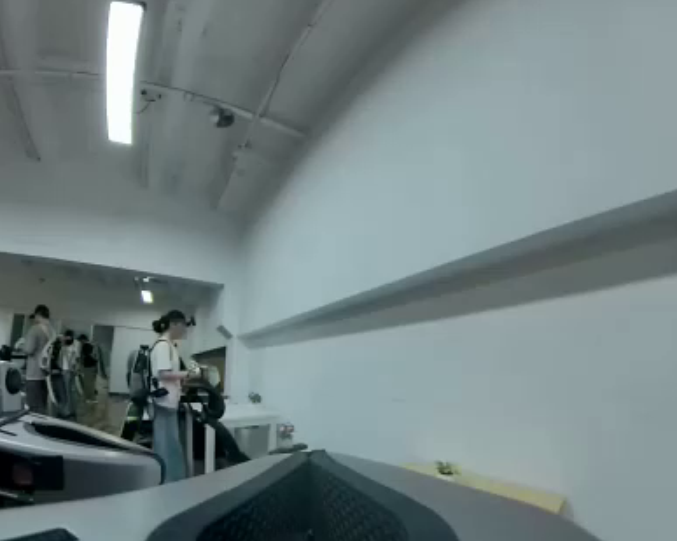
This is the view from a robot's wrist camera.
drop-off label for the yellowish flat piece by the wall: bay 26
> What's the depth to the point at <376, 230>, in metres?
1.27 metres
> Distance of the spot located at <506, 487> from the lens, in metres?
0.60 metres
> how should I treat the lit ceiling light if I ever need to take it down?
switch off power first
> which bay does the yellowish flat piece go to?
bay 26
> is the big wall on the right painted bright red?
No, it's a pale white or grey.
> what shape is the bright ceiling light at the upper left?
It's a long, narrow rectangle.
